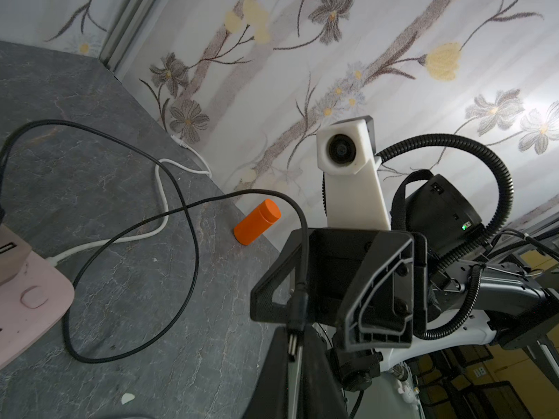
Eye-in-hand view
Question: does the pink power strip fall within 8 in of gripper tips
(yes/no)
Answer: no

